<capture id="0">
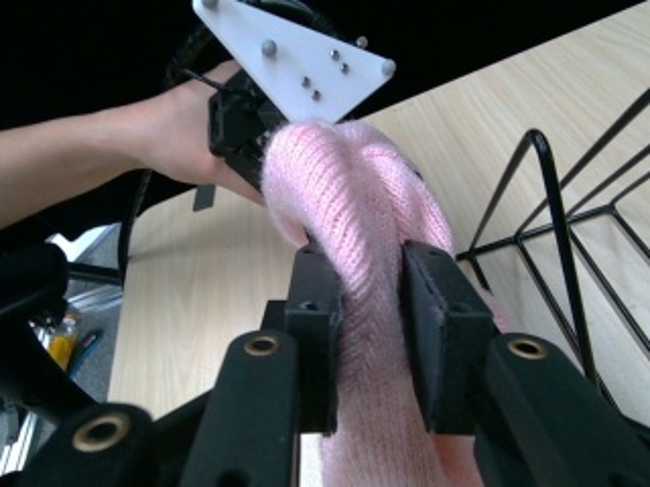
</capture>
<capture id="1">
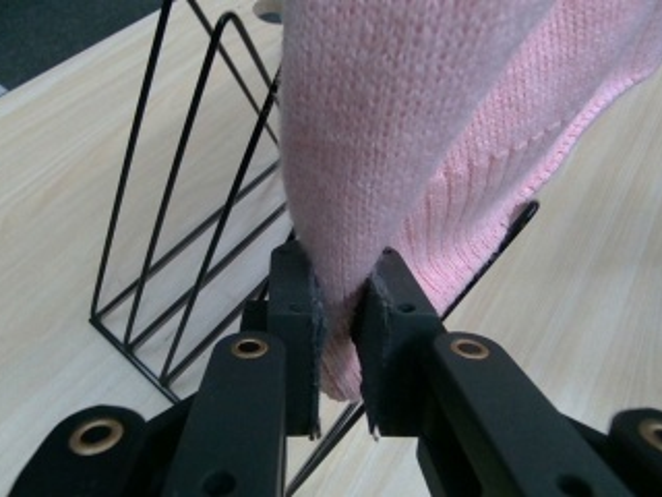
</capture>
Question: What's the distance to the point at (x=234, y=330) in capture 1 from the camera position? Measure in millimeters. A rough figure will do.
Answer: 286

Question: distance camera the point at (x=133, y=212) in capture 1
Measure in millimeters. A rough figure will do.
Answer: 317

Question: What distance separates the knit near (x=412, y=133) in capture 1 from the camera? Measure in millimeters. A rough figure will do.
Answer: 72

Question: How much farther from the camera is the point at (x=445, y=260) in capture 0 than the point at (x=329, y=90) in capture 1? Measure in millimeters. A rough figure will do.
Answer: 26

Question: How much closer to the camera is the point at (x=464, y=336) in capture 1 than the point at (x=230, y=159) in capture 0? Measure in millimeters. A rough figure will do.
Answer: 165

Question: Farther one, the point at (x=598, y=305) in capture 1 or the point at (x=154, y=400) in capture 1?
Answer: point at (x=598, y=305) in capture 1

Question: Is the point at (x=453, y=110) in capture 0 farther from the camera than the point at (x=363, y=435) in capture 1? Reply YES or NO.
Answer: YES

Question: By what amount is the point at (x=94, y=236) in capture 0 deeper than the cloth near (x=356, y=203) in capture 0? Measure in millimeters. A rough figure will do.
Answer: 1510

